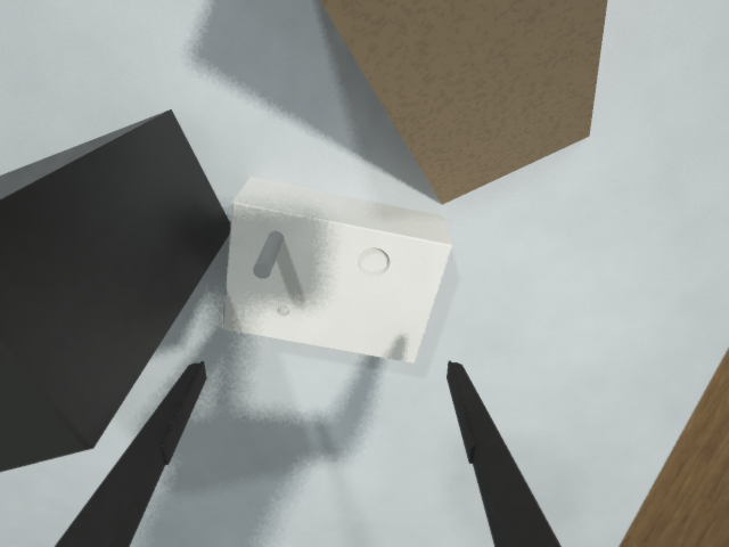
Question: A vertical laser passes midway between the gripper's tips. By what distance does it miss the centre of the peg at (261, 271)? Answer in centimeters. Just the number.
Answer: 3

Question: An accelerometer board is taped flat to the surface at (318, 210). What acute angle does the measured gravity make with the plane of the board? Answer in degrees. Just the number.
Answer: 0

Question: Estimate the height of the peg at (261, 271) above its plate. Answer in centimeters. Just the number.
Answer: 2

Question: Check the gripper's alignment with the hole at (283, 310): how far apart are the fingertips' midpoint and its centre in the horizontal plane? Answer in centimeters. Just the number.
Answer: 2

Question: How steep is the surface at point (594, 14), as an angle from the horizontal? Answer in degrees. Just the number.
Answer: 44

